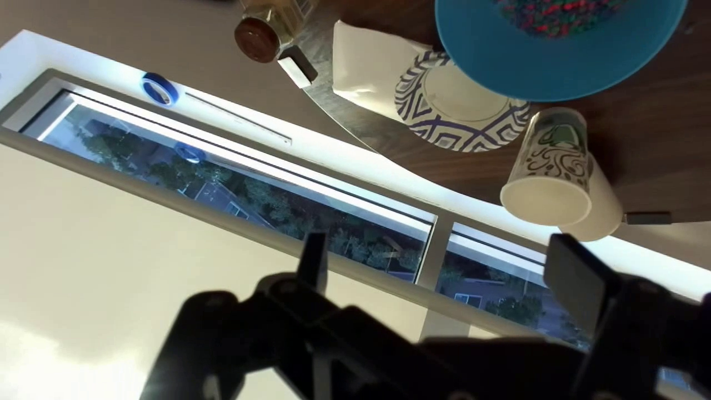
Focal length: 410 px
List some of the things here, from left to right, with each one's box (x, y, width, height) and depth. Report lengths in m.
- blue tape roll: [141, 73, 38, 34], 1.075 m
- jar with brown lid: [234, 0, 85, 63], 0.390 m
- white napkin: [333, 21, 97, 101], 0.493 m
- patterned paper plate: [395, 51, 135, 101], 0.505 m
- blue bowl: [435, 0, 252, 102], 0.389 m
- paper cup: [500, 107, 92, 119], 0.427 m
- paper cup: [560, 154, 63, 88], 0.533 m

